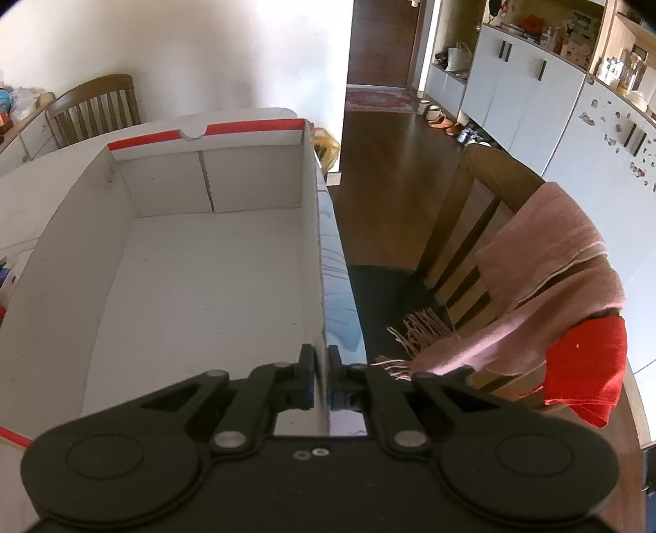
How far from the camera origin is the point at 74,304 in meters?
0.188

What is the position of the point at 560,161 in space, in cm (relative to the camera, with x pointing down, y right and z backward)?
(-65.7, 128.3, -121.2)

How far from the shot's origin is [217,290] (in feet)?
0.855

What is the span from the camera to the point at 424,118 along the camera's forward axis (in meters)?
2.218

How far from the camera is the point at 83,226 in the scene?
190 millimetres

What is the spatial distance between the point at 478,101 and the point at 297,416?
7.859 ft

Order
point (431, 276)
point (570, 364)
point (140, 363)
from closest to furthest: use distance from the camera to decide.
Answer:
point (140, 363)
point (570, 364)
point (431, 276)

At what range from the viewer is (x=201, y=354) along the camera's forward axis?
22.5 cm

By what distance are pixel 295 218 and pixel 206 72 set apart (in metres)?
1.062

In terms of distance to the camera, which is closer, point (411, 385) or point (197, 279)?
point (411, 385)

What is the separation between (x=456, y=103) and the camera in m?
2.039

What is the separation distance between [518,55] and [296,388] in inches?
85.51

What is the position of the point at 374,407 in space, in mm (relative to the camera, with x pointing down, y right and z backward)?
(31, 12, -72)

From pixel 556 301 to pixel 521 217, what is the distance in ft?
0.453

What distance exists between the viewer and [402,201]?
4.970 ft

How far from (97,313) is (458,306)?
655mm

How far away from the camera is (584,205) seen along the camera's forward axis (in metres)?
1.115

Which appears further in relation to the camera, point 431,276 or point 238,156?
point 431,276

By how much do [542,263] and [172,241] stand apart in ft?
1.509

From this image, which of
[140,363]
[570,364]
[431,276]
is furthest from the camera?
[431,276]

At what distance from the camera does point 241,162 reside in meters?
0.269

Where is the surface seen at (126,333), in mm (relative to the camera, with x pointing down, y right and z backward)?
(45, -174, -227)
